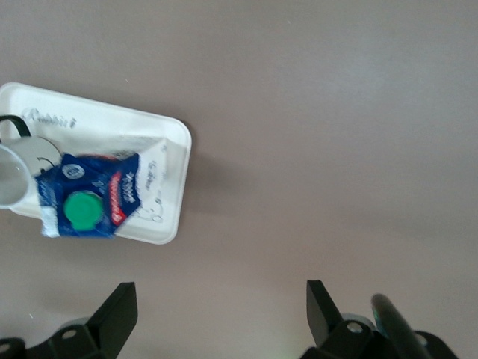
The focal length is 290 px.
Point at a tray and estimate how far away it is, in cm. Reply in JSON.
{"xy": [78, 123], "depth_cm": 45.5}
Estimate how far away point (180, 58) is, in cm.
42.5
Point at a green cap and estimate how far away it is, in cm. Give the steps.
Location: (84, 206)
Edge pixels: (83, 191), (83, 230)
Apparent span = 230 - 191 = 39 px
True span: about 3.8 cm
Distance from the camera = focal length * true span / apparent span = 290 * 3.8 / 39 = 28.3 cm
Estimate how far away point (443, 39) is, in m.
0.403
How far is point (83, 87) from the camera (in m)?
0.443
